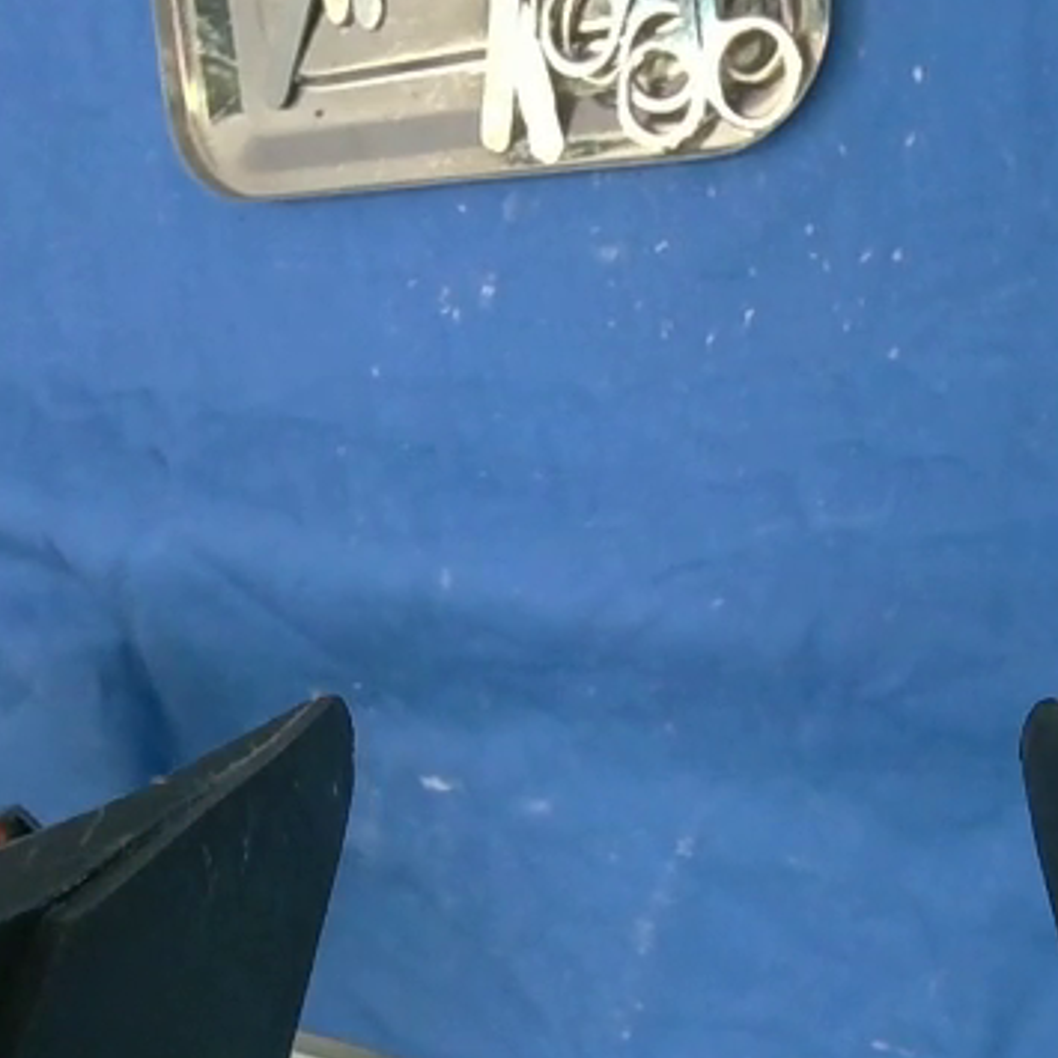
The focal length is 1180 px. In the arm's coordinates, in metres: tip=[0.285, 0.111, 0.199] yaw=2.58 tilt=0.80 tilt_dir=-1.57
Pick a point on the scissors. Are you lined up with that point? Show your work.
Scissors: at (645, 31)
Where the gripper would land if lowered straight down: (1032, 512)
Gap right in the picture ≈ -0.111 m
Gap up in the picture ≈ 0.126 m
Picture right, in the arm's axes = (cos(yaw), sin(yaw)) = (cos(2.58), sin(2.58)) = (-0.846, 0.533)
Picture up, in the arm's axes = (-sin(yaw), cos(yaw)) = (-0.533, -0.846)
Move = gap right * picture right + gap up * picture up = -0.111 * (-0.846, 0.533) + 0.126 * (-0.533, -0.846) = (0.027, -0.166) m
Goal = tip + move = (0.285, 0.111) + (0.027, -0.166) = (0.312, -0.055) m
Distance to move = sqrt(0.027^2 + (-0.166)^2) = 0.168 m
Lined up (within 0.02 m)? 0.168 >= 0.02, so no
